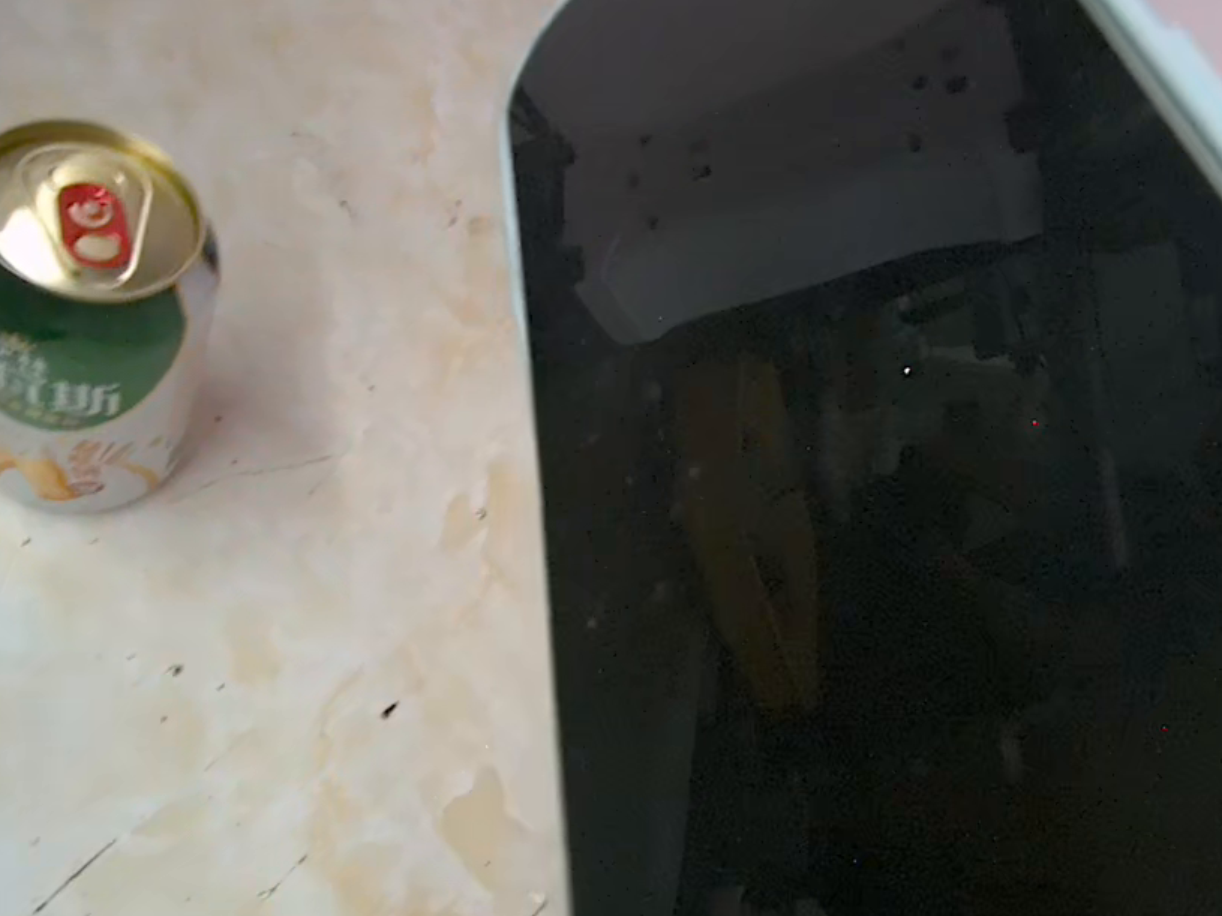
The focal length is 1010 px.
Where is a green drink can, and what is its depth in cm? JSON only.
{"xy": [69, 233], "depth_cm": 26.1}
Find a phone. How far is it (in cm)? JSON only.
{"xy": [1149, 832], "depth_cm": 6.9}
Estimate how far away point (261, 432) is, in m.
0.383
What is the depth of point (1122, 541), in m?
0.075
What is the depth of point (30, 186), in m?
0.262
